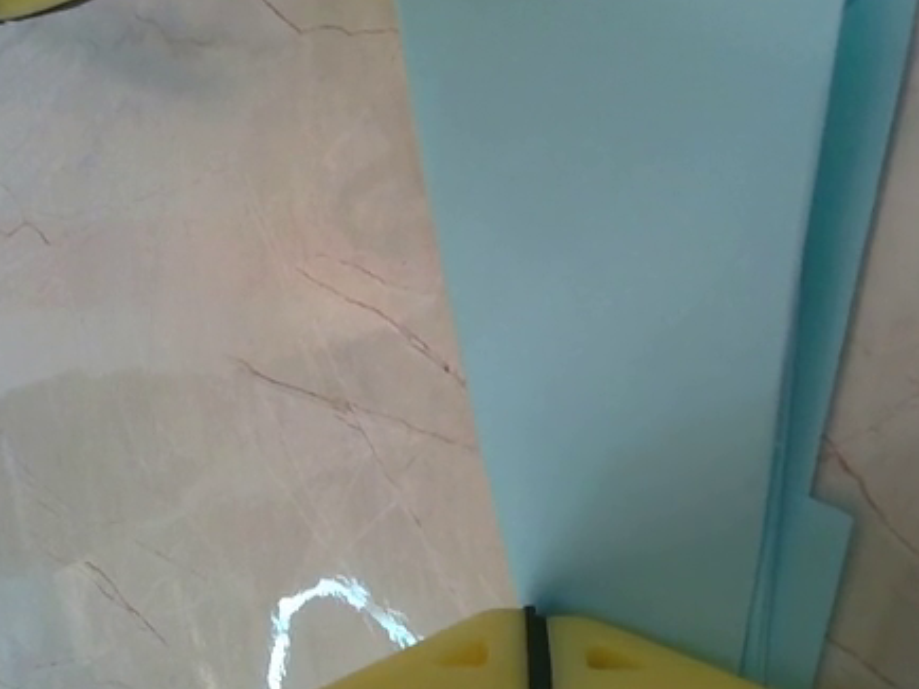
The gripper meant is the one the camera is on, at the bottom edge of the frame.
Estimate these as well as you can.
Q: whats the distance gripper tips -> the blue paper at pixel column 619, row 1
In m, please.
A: Approx. 0.069 m
